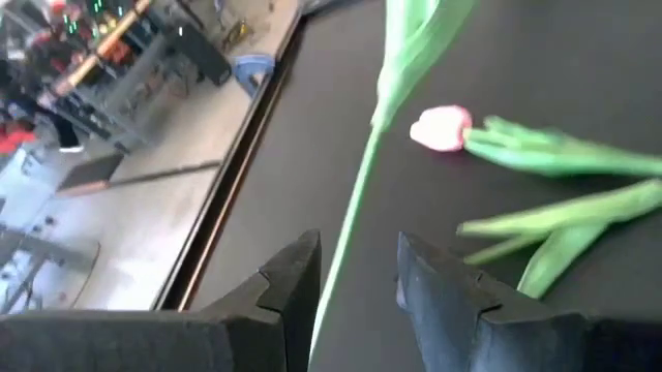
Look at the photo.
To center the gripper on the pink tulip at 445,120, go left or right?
right
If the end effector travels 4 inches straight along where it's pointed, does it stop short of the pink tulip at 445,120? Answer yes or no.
yes
